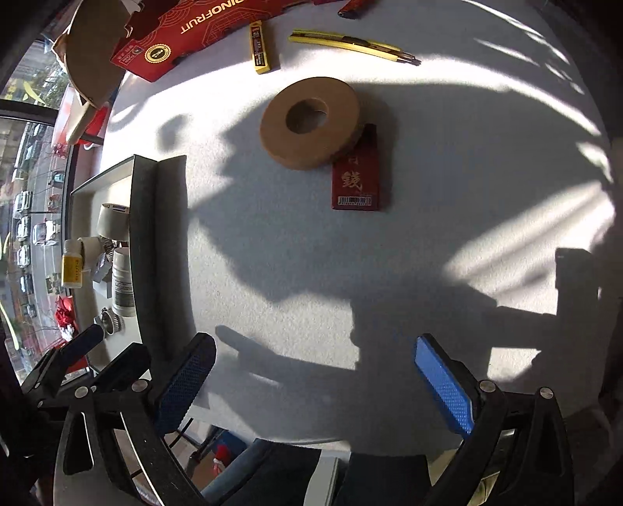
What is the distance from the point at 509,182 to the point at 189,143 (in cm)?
30.2

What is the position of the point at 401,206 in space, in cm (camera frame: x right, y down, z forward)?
(6.5, -4.4, 16.7)

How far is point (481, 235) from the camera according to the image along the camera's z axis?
0.508ft

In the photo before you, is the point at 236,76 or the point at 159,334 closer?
the point at 236,76

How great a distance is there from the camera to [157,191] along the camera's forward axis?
21.1 centimetres

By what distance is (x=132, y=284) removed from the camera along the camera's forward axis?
0.642ft

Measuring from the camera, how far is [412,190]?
164 mm

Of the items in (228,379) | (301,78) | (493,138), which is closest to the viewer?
(493,138)

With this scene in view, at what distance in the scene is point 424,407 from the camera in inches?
6.98

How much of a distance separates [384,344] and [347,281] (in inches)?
2.35

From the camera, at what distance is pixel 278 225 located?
188 mm

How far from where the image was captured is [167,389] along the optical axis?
6.5cm

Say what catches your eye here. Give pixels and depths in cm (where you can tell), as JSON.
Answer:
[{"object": "brown tape ring", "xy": [309, 123]}, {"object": "red packet", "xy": [355, 181], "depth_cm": 16.2}]

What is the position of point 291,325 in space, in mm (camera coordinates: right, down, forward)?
(-18, 49, 194)

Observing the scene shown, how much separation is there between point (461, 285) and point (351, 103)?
16.0cm

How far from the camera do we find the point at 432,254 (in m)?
0.166

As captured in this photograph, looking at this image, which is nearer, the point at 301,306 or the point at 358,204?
the point at 358,204

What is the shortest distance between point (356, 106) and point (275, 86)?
0.091 metres
